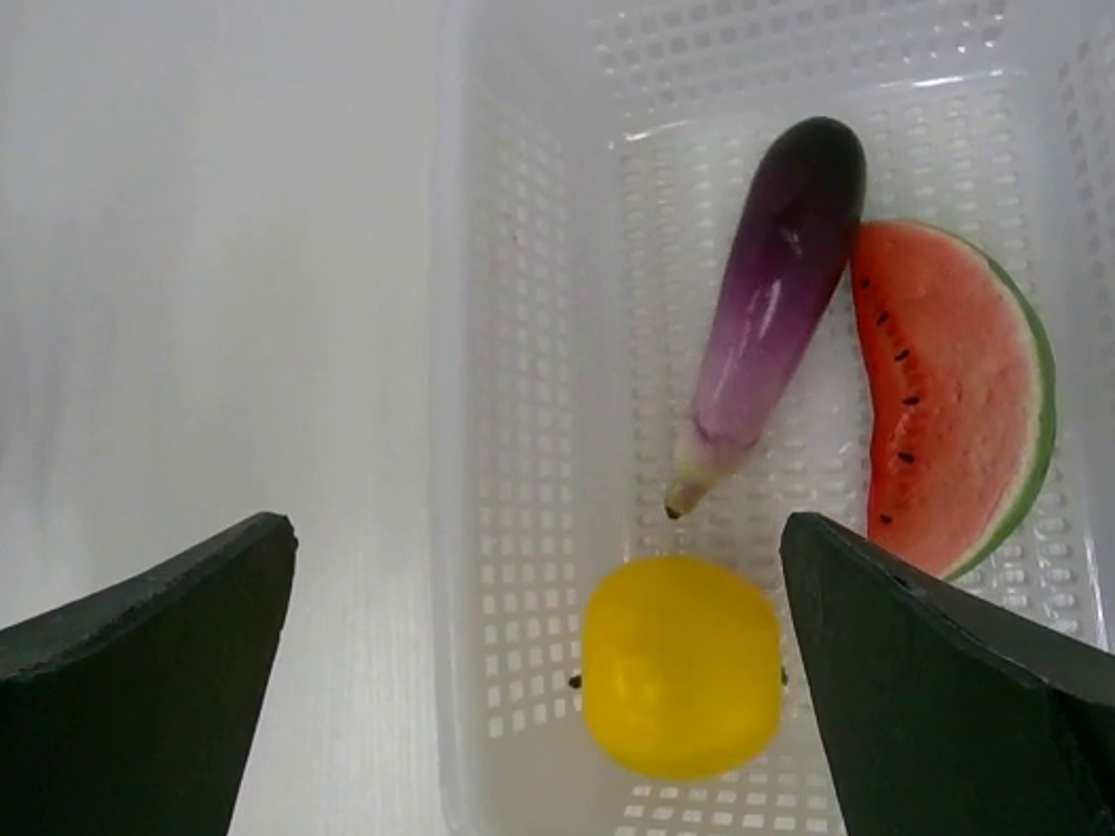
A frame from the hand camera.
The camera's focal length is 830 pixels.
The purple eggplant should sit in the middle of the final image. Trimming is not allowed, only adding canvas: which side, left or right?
right
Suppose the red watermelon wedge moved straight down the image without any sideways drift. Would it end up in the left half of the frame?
no
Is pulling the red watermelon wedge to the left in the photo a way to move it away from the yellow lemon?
no
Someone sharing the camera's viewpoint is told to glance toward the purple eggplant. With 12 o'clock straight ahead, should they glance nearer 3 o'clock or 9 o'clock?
3 o'clock
